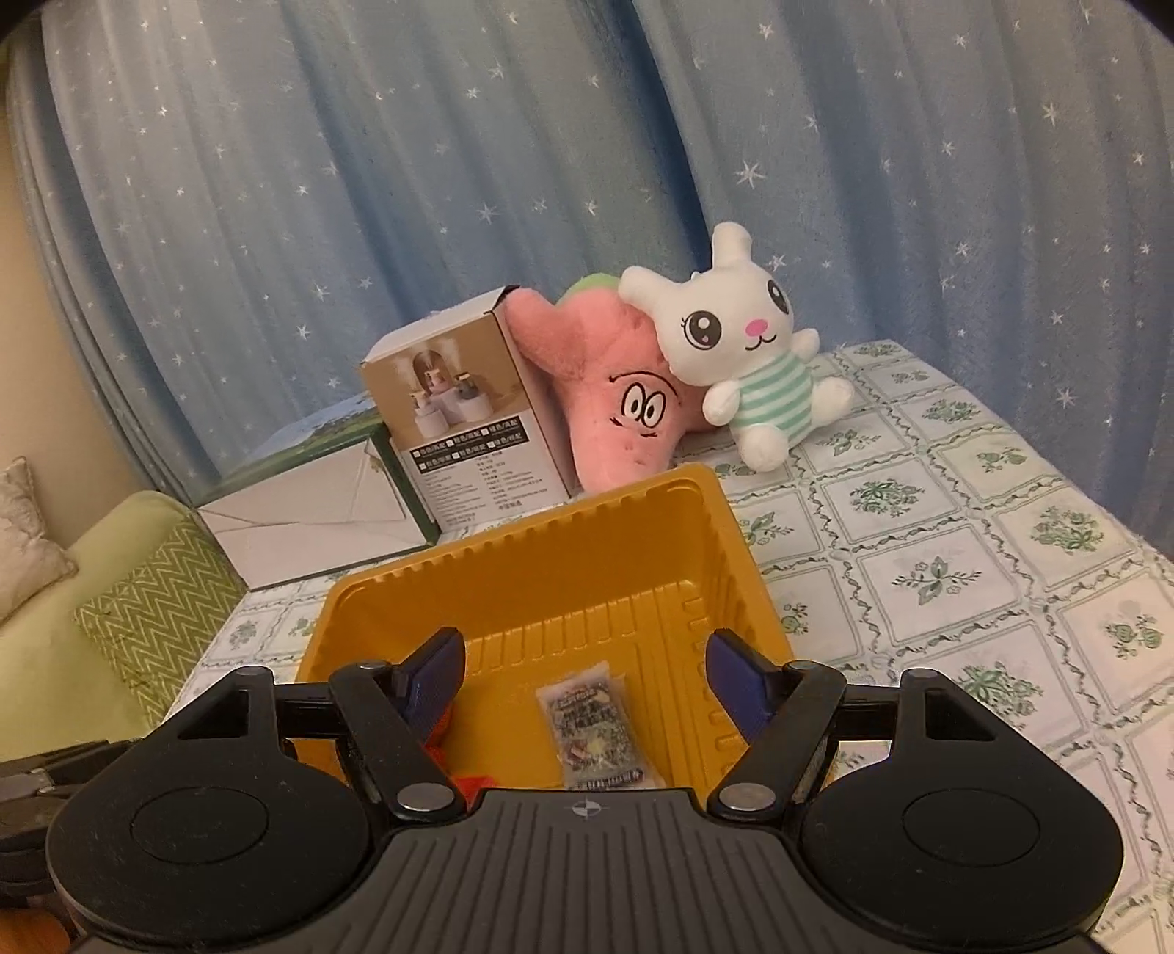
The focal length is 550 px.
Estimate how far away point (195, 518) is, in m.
1.153
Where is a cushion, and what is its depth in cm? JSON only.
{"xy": [156, 621], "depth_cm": 90.3}
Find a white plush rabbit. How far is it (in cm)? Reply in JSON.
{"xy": [723, 326], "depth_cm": 37.8}
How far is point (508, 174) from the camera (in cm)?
59.6
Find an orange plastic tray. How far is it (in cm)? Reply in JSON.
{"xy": [625, 577], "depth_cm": 34.3}
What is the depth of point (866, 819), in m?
0.049
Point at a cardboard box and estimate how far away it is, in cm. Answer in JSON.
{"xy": [475, 422], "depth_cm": 45.8}
